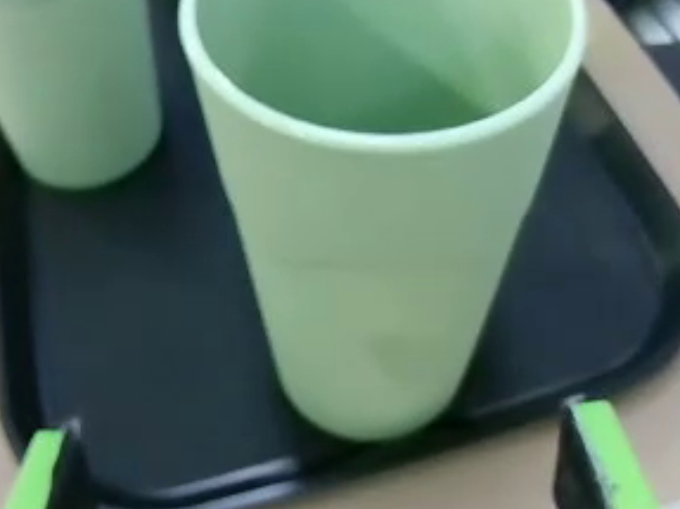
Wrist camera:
(1) Who's farther from the camera here, pixel (266, 29) or pixel (624, 356)? Use a full sentence.
Solution: Of pixel (266, 29) and pixel (624, 356), the one with the larger depth is pixel (624, 356).
(2) Report the depth value at pixel (361, 143). A rough figure will do. Use a full sentence.
Solution: Pixel (361, 143) is at a depth of 0.15 m.
(3) Q: distance between pixel (361, 143) and pixel (432, 434)? A rough figure will do. Use a full sentence.
Solution: Pixel (361, 143) and pixel (432, 434) sit about 0.16 m from each other.
(4) Find the distance between pixel (403, 330) and the camera. A rough figure will do. Use a full sentence.
Solution: Pixel (403, 330) appears at a camera distance of 0.21 m.
(5) depth of pixel (432, 434)
A rough figure will do. Use a full sentence.
Solution: Pixel (432, 434) is at a depth of 0.28 m.
(6) Distance from pixel (624, 356) to pixel (266, 29)? A rough figure will do. Use a full sentence.
Solution: The segment joining pixel (266, 29) and pixel (624, 356) has a length of 0.18 m.
